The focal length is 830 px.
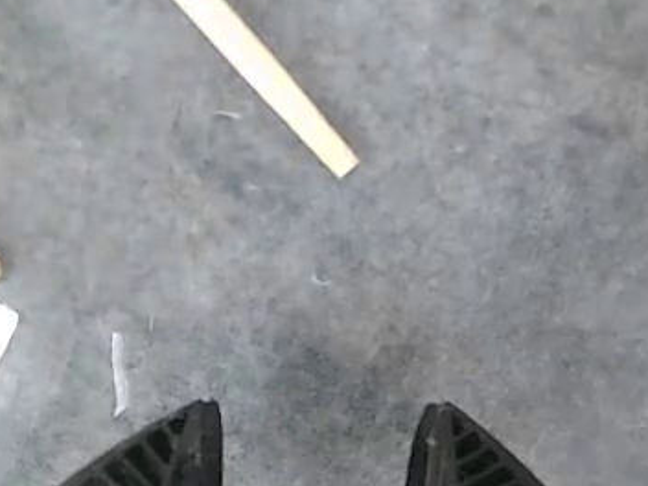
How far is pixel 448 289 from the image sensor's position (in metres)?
0.142

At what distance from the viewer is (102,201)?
13.9 cm

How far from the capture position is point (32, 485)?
145mm

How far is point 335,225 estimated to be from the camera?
0.462 ft

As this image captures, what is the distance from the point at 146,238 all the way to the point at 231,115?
0.083 feet

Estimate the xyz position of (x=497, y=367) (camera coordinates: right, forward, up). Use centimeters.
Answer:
(2.9, 14.4, -2.1)

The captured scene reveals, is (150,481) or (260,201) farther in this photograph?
(260,201)

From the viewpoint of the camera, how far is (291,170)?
139 millimetres

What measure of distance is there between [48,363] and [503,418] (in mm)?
79

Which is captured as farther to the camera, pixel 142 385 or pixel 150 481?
pixel 142 385

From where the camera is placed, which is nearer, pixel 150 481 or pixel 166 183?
pixel 150 481

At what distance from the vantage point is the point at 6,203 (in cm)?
13.9

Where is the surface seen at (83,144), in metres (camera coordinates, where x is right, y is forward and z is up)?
(-0.040, 0.138, 0.016)

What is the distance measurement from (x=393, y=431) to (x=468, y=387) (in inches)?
0.59

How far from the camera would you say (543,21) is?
137 millimetres

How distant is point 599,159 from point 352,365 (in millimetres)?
52

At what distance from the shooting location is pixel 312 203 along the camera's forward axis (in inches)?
5.52

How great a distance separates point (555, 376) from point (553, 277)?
17 mm

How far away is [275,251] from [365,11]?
4.1cm

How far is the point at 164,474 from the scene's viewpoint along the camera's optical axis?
0.102m

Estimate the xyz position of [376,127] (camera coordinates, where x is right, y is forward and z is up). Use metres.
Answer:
(0.008, 0.139, 0.019)
